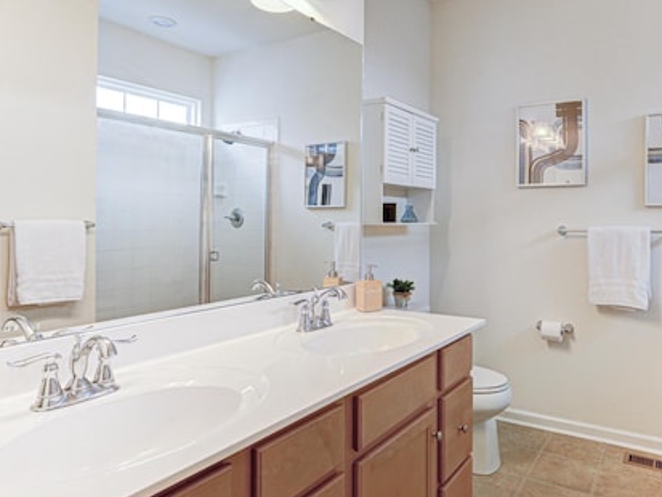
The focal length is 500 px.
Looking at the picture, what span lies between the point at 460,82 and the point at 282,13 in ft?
4.83

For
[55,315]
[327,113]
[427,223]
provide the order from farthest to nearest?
[427,223] > [327,113] > [55,315]

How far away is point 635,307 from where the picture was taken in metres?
2.26

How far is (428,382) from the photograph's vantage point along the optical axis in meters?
1.55

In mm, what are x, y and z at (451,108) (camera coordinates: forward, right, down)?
(2910, 738, -859)

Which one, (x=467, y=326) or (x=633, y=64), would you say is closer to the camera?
(x=467, y=326)

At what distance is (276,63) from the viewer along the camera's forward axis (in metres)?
1.76

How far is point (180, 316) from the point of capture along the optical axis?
1.49 m

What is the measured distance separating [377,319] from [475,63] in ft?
5.79

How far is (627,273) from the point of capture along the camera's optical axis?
7.48 ft

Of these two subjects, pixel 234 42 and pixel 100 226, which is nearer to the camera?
pixel 100 226

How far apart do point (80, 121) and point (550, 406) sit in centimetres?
257

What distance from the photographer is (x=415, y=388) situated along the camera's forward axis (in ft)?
4.85

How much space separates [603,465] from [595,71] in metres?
1.98

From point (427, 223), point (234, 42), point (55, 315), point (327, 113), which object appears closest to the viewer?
point (55, 315)

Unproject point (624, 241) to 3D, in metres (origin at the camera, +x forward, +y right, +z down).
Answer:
(2.29, 1.46, -0.03)

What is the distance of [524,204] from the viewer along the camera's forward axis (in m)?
2.67

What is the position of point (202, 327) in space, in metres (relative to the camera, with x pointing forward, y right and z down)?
(1.55, -0.37, 0.23)

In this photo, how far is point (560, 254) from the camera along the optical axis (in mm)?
2575

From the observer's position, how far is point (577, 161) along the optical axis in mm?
2464

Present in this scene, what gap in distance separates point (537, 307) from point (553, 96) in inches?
46.1

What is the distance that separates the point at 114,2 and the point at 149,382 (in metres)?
0.96

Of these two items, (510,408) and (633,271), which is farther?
(510,408)
